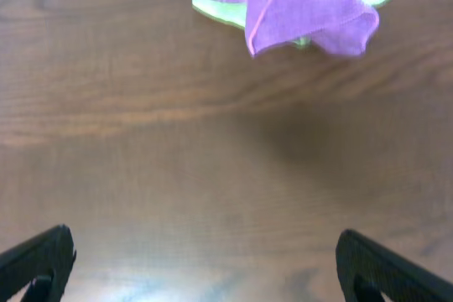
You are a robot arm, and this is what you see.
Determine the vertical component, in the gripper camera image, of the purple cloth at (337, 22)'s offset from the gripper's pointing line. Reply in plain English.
Looking through the wrist camera, the vertical separation between the gripper's forward line and the purple cloth is 3.0 inches up.
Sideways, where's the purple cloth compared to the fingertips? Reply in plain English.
The side-to-side move that centers the gripper on the purple cloth is 5.7 inches right.
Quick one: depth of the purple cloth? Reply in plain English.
The distance from the camera to the purple cloth is 11.5 inches.
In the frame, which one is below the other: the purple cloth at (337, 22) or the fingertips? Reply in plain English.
The fingertips appear below the purple cloth at (337, 22) in the frame.
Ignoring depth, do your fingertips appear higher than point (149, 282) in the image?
Yes.
